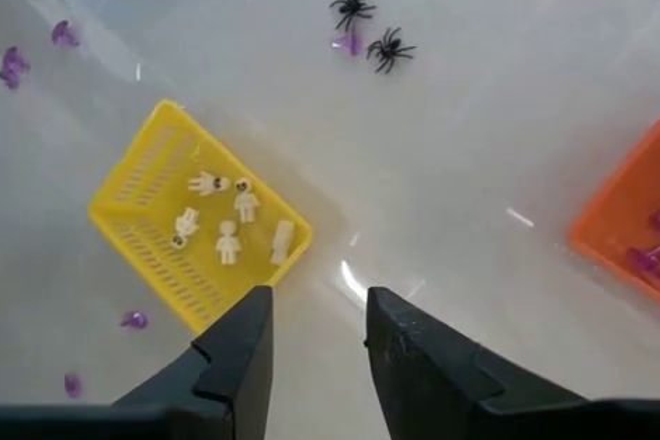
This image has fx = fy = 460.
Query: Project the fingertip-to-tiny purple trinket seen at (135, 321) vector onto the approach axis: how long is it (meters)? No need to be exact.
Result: 0.26 m
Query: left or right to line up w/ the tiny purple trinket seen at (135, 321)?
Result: left
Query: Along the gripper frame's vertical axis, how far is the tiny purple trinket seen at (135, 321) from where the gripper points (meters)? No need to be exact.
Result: down by 0.16 m
